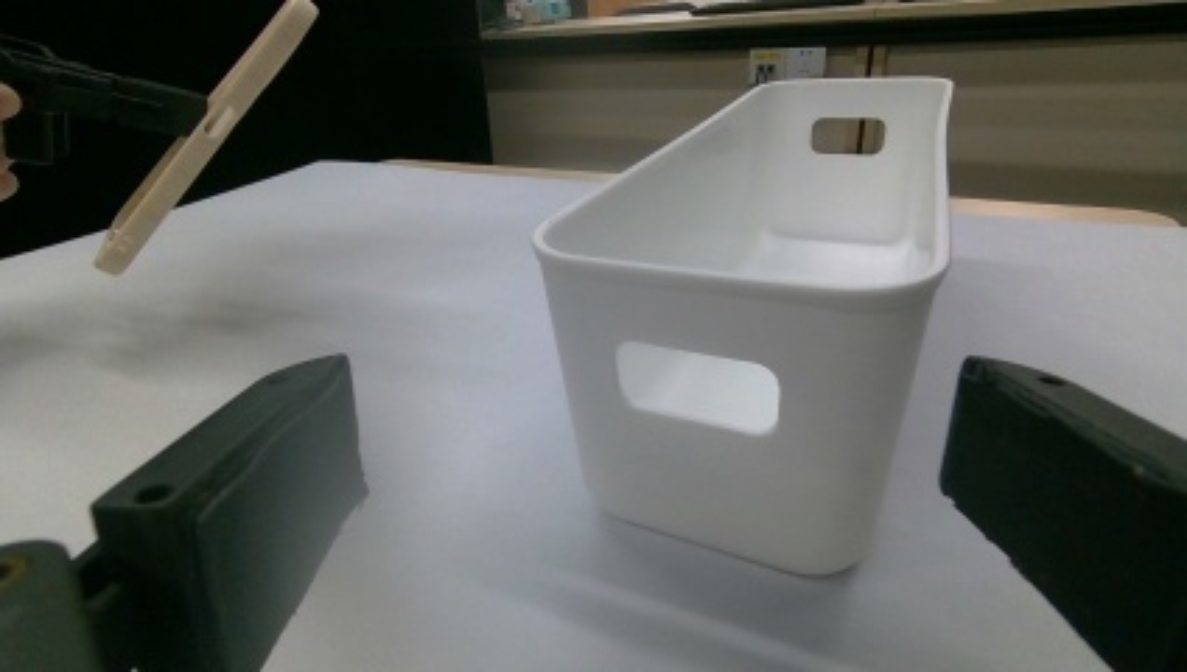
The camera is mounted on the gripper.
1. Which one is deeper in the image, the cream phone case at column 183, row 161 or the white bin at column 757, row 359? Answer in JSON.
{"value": "cream phone case"}
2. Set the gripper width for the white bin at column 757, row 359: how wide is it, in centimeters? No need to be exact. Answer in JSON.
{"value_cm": 9}
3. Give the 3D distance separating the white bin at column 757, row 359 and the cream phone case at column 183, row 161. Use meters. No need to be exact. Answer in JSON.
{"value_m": 0.31}
